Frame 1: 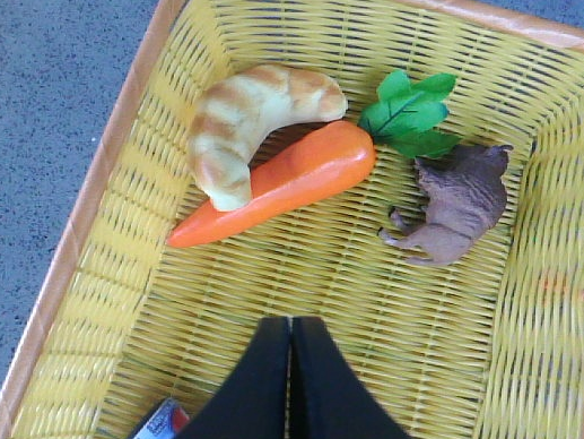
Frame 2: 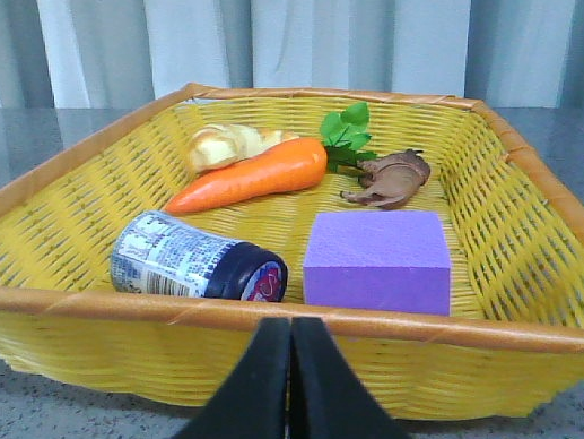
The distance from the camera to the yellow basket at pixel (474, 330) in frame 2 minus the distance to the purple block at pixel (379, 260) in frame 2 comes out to -5 cm.
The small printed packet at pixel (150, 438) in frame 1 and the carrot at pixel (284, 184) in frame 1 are 16 cm apart.
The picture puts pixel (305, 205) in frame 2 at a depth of 44 cm.
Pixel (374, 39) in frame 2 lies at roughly 71 cm from the camera.
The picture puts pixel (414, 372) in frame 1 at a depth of 34 cm.
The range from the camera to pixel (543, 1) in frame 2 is 67 cm.
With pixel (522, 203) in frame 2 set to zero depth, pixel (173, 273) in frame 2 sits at -6 cm.
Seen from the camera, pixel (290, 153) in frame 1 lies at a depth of 34 cm.
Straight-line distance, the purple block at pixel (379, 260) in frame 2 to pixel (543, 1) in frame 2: 58 cm.
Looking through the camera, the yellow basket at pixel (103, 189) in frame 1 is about 31 cm away.
